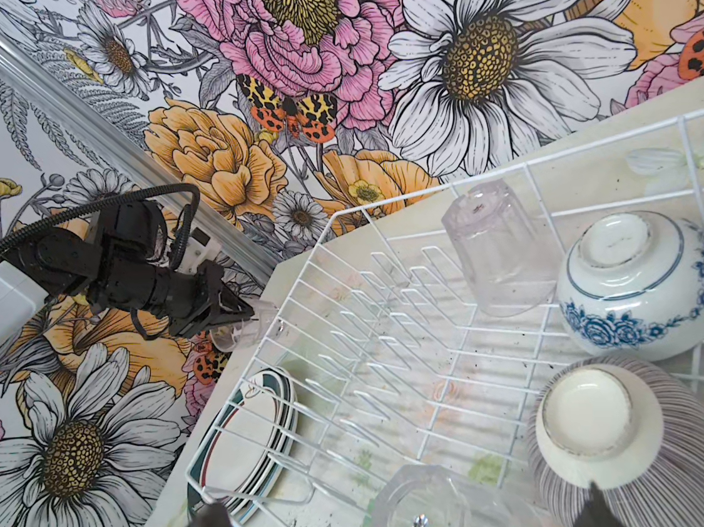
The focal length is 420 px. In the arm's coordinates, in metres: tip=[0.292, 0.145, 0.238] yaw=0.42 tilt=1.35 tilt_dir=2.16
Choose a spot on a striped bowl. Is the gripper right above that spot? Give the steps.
Striped bowl: at (658, 439)
Where the gripper would land: below the image
Gap right in the image ≈ 0.045 m
Gap up in the image ≈ 0.074 m
Image right, in the arm's axes = (cos(yaw), sin(yaw)) = (cos(0.42), sin(0.42)) = (0.913, 0.408)
Image up, in the arm's axes = (-sin(yaw), cos(yaw)) = (-0.408, 0.913)
Move = gap right * image right + gap up * image up = 0.045 * (0.913, 0.408) + 0.074 * (-0.408, 0.913) = (0.011, 0.086) m
New position = tip + move = (0.292, 0.145) + (0.011, 0.086) = (0.303, 0.231) m
Length of the move = sqrt(0.011^2 + 0.086^2) = 0.087 m
Lined up (within 0.02 m)? 0.087 >= 0.02, so no
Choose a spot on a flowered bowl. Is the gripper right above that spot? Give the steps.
Flowered bowl: at (652, 303)
Where the gripper would land: below the image
Gap right in the image ≈ 0.075 m
Gap up in the image ≈ 0.153 m
Image right, in the arm's axes = (cos(yaw), sin(yaw)) = (cos(0.42), sin(0.42)) = (0.913, 0.408)
Image up, in the arm's axes = (-sin(yaw), cos(yaw)) = (-0.408, 0.913)
Move = gap right * image right + gap up * image up = 0.075 * (0.913, 0.408) + 0.153 * (-0.408, 0.913) = (0.006, 0.170) m
New position = tip + move = (0.292, 0.145) + (0.006, 0.170) = (0.298, 0.315) m
Length of the move = sqrt(0.006^2 + 0.170^2) = 0.170 m
Lined up (within 0.02 m)? 0.170 >= 0.02, so no
